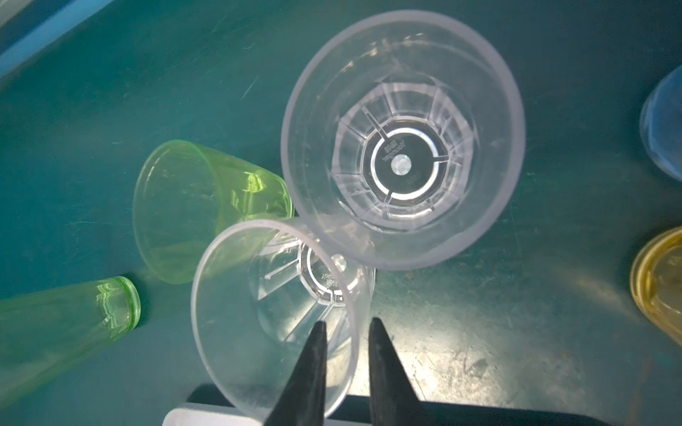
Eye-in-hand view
Any idea how far the surface at [585, 199] is from the surface at [61, 173]?
Answer: 51.1 cm.
The surface at [293, 71] vs the surface at [585, 199], which is nearer the lens?
Answer: The surface at [585, 199].
The surface at [195, 117] is how far from the camera?
Answer: 22.5 cm.
